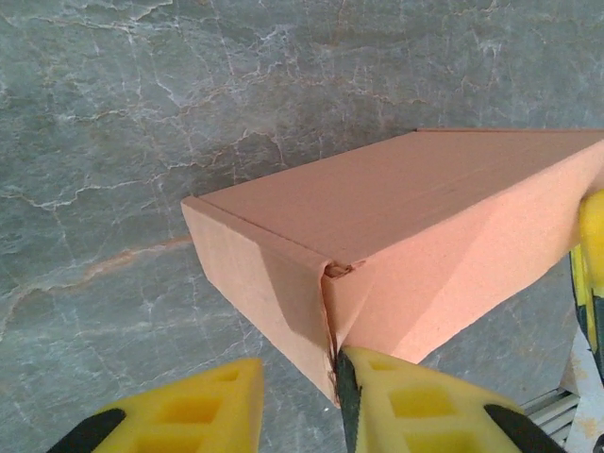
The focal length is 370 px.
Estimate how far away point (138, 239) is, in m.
0.153
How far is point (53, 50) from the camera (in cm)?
12.3
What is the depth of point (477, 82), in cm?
25.0
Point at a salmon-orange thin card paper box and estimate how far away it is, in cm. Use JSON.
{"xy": [380, 245], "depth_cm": 8.8}
